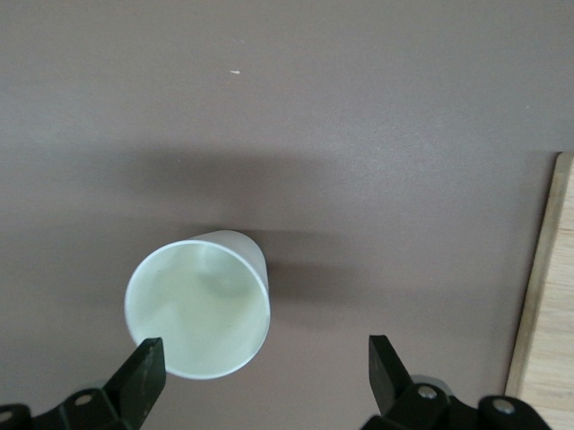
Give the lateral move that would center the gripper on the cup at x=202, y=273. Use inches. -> 2.1 left
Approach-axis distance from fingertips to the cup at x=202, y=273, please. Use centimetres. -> 9.5
